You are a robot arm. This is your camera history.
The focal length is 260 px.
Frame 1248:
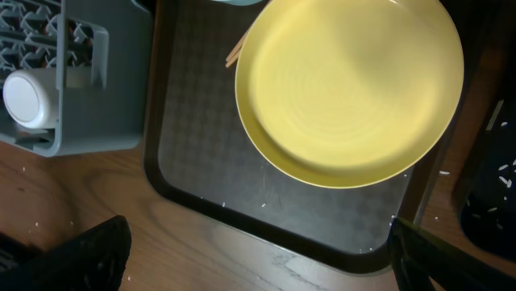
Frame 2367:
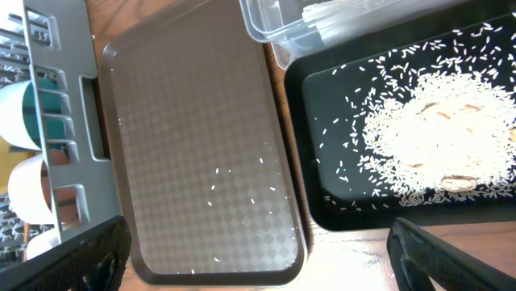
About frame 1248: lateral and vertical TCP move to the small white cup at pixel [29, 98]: Left by 216 millimeters, then up by 8 millimeters.
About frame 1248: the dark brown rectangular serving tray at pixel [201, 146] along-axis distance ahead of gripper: 203 millimeters.
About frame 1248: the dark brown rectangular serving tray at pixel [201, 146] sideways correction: Left by 63 millimeters.
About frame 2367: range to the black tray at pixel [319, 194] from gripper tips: 231 millimeters.
